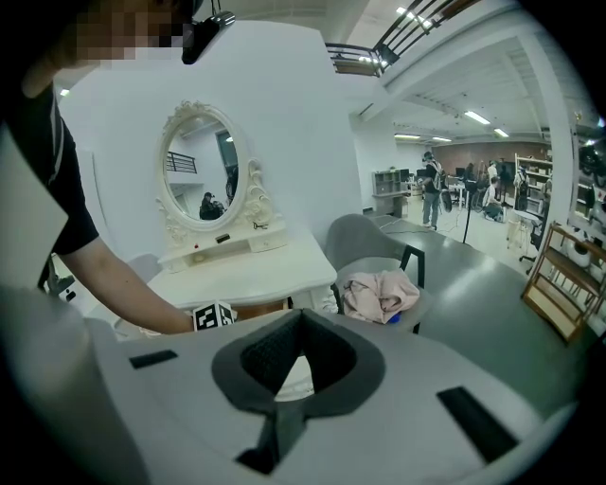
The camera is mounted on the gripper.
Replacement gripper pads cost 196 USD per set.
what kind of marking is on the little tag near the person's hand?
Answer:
It has a black-and-white, blocky square pattern like a fiducial marker.
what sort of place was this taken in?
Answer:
a large indoor workspace or studio
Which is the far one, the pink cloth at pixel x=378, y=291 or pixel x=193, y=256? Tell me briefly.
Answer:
Of the pink cloth at pixel x=378, y=291 and pixel x=193, y=256, the camera is farther from pixel x=193, y=256.
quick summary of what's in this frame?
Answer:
A person reaches down by a white dressing table with an ornate mirror, next to a grey chair holding a pink cloth, with people working in a large open room behind.
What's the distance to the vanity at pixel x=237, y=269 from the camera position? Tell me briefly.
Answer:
Measured from the camera, the vanity at pixel x=237, y=269 is 53.1 cm away.
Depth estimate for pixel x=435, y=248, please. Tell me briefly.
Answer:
The estimated depth of pixel x=435, y=248 from the camera is 159.1 cm.
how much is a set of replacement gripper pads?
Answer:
A set costs 196 USD.
